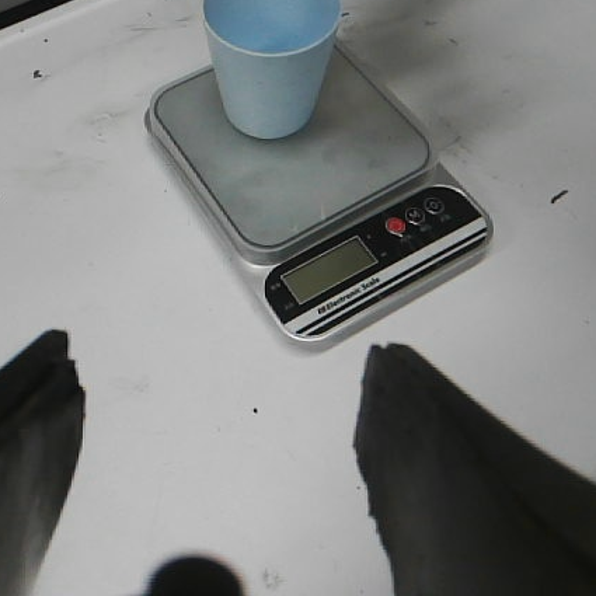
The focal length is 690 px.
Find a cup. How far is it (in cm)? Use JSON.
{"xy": [269, 10], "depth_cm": 40.3}
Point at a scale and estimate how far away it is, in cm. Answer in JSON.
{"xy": [341, 216], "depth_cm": 39.9}
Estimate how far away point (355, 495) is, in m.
0.350
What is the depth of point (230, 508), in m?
0.348
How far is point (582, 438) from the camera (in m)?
0.362
